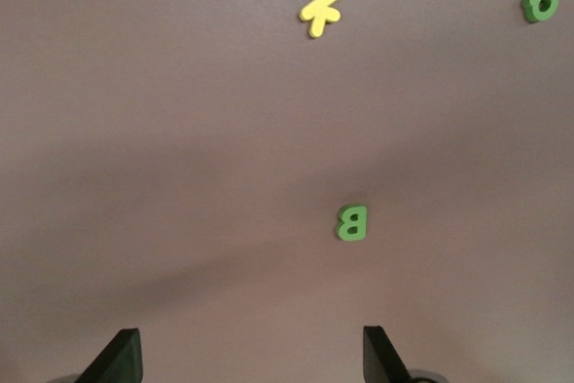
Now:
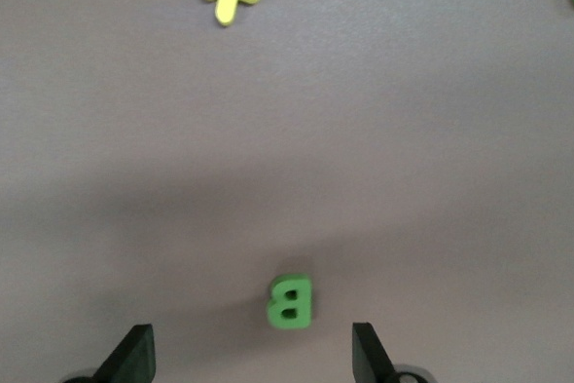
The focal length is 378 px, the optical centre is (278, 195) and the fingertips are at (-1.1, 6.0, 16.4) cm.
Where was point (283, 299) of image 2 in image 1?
[349, 221]
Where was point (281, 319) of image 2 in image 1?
[347, 234]
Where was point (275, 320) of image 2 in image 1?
[343, 235]
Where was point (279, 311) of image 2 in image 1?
[346, 229]
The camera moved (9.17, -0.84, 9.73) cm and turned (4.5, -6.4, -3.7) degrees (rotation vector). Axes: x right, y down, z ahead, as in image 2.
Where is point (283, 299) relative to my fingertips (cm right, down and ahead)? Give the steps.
Match in image 1: (349, 221)
Lens distortion: small
With the camera's turn undone = (349, 221) rotated by (-4.5, 6.4, 3.7) degrees = (392, 258)
Disparity in x = 392 - 283 = 109 px
Pixels from centre = 392 - 278 = 114 px
Depth = (focal length × move right - pixels from centre × move ahead) / disparity = (378 × 9.17 - 114 × 9.73) / 109 = (3466.26 - 1109.22) / 109 = 2357.04 / 109 = 21.6 cm
Right of the camera = (x - centre x) × depth / focal length = (283 - 278) × 21.6 / 378 = 0.3 cm
Down from the camera = (y - centre y) × depth / focal length = (299 - 195) × 21.6 / 378 = 5.9 cm
From the fingertips = (right, down, depth) - fingertips = (0.3, 5.9, 21.6) - (-1.1, 6.0, 16.4) = (1.4, -0.1, 5.2) cm
If I closed now, would that point be between the fingertips? no
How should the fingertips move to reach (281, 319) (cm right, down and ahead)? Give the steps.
Match in image 1: (347, 234)
Lens distortion: small
With the camera's turn undone = (347, 234) rotated by (-4.5, 6.4, 3.7) degrees = (389, 272)
Disparity in x = 389 - 281 = 108 px
Pixels from centre = 389 - 278 = 111 px
Depth = (focal length × move right - pixels from centre × move ahead) / disparity = (378 × 9.17 - 111 × 9.73) / 108 = (3466.26 - 1080.03) / 108 = 2386.23 / 108 = 22.1 cm
Right of the camera = (x - centre x) × depth / focal length = (281 - 278) × 22.1 / 378 = 0.2 cm
Down from the camera = (y - centre y) × depth / focal length = (319 - 195) × 22.1 / 378 = 7.2 cm
From the fingertips = (right, down, depth) - fingertips = (0.2, 7.2, 22.1) - (-1.1, 6.0, 16.4) = (1.3, 1.2, 5.7) cm
If I closed now, would that point be between the fingertips? no
